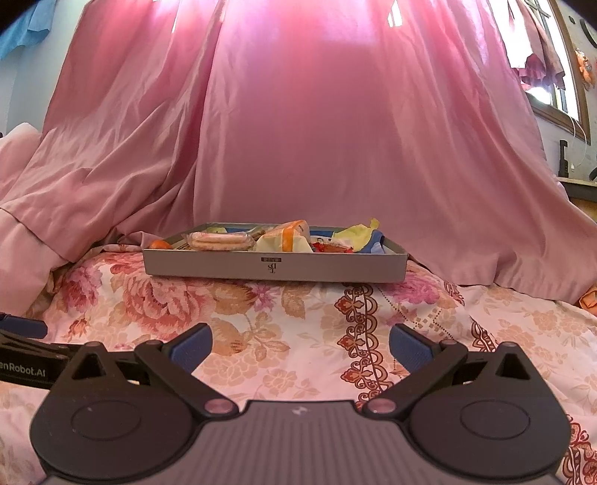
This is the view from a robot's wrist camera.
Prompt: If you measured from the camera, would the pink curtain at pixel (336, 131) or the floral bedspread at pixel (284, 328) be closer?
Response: the floral bedspread

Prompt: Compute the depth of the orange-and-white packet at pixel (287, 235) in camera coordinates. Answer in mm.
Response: 338 millimetres

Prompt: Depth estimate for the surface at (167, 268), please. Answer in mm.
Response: 330 millimetres

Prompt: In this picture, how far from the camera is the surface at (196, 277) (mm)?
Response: 342 millimetres

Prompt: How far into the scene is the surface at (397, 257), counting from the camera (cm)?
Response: 31.2 centimetres

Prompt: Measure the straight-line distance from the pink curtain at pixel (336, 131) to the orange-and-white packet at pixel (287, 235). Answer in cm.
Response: 36.3 centimetres

